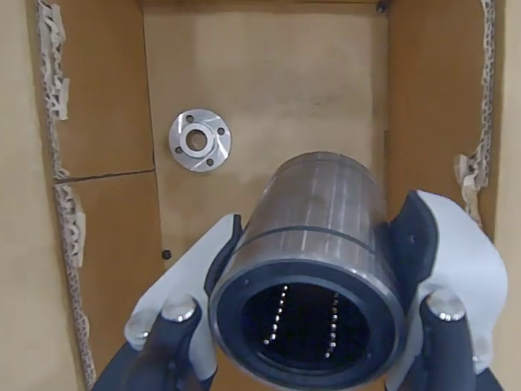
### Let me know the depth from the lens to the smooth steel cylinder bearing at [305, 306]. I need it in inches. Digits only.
4.4

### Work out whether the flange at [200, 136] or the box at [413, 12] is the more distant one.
flange

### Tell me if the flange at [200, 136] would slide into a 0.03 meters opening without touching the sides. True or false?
false

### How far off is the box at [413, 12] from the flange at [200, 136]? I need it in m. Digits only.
0.204

